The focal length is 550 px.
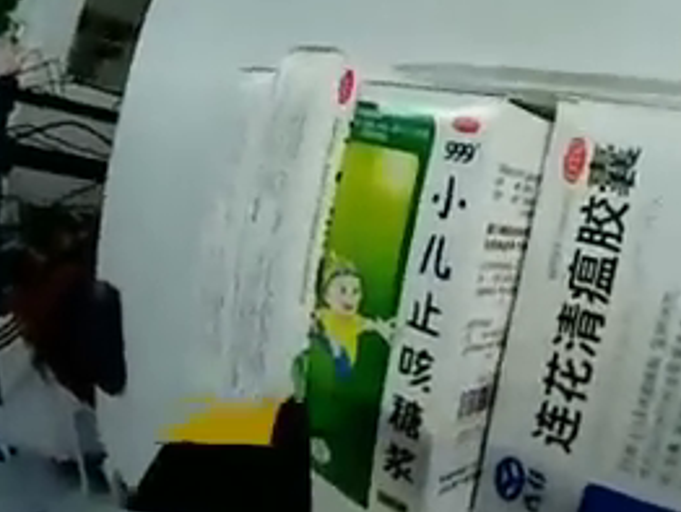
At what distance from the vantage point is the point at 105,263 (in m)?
0.52

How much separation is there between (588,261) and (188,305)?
11.49 inches

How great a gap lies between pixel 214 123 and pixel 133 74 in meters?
0.22

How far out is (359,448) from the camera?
0.15 m

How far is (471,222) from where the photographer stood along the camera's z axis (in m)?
0.12

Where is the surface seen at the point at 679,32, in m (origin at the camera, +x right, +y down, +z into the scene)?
(0.100, -0.068, 0.132)

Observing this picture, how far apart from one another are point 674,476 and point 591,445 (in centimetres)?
2.2

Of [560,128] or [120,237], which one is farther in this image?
[120,237]

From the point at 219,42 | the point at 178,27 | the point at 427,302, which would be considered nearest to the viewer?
the point at 427,302

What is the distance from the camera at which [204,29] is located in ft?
1.25

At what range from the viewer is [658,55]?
0.14m

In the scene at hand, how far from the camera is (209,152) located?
34.6 centimetres

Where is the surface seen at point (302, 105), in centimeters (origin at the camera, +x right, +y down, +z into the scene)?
(-1.3, -4.3, 16.0)

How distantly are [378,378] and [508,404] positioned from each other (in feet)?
0.11

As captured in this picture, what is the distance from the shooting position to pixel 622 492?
114mm

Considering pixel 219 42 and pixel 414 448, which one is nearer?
pixel 414 448

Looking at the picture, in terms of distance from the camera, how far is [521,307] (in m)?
0.13

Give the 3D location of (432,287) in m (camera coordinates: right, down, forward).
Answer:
(0.022, 0.007, 0.130)

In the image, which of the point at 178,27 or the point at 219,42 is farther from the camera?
the point at 178,27

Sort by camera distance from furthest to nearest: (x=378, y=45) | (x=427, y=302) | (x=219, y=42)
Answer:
(x=219, y=42) > (x=378, y=45) > (x=427, y=302)

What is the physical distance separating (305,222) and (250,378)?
55mm

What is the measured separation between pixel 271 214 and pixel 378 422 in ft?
0.22

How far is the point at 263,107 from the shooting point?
0.572ft
